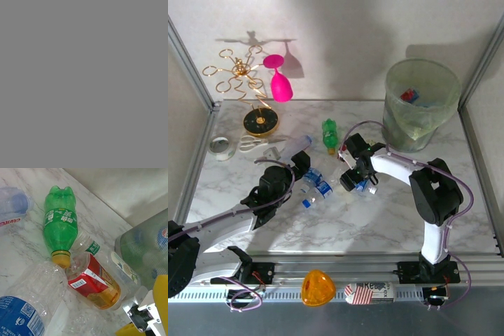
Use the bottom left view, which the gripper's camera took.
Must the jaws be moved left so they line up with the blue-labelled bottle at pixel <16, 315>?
yes
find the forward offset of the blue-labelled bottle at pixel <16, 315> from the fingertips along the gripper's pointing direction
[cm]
4.6 cm
